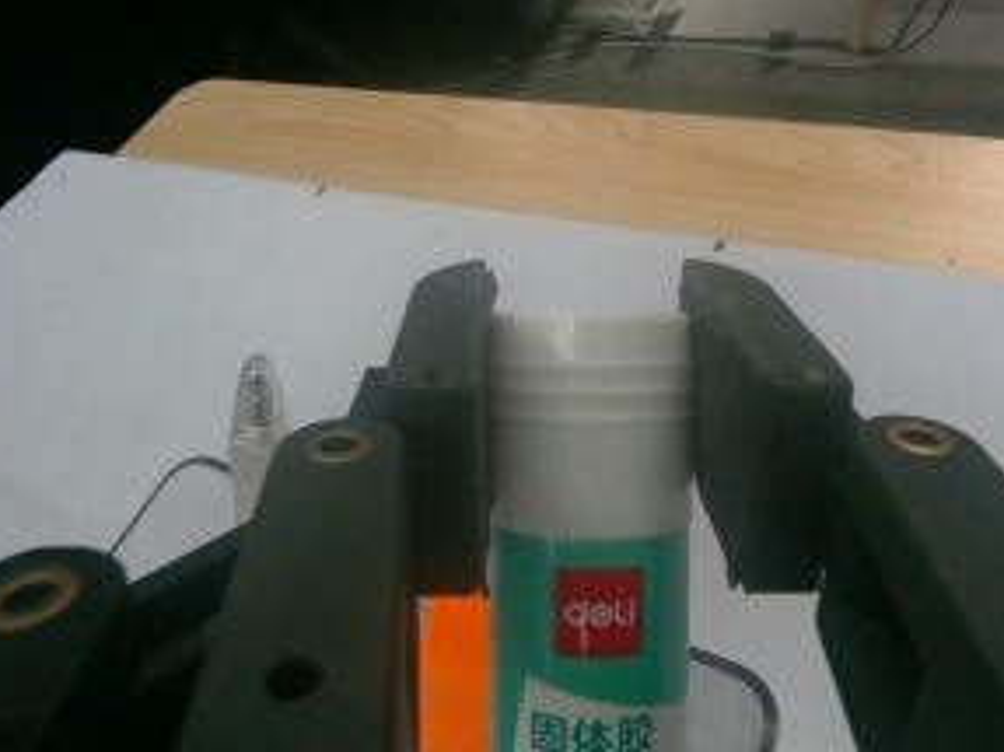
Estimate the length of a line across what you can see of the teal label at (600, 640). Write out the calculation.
True size ≈ 2.2 cm
Edges: (495, 640), (687, 640)
Size in the image = 687 - 495 = 192 px
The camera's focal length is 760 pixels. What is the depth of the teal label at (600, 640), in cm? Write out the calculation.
Depth = focal length * true size / size in the image = 760 * 2.2 / 192 = 8.7 cm
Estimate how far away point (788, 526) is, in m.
0.078
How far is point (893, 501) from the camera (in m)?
0.064
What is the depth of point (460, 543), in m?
0.078
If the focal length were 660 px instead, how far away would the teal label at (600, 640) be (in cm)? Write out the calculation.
Depth = focal length * true size / size in the image = 660 * 2.2 / 192 = 7.6 cm
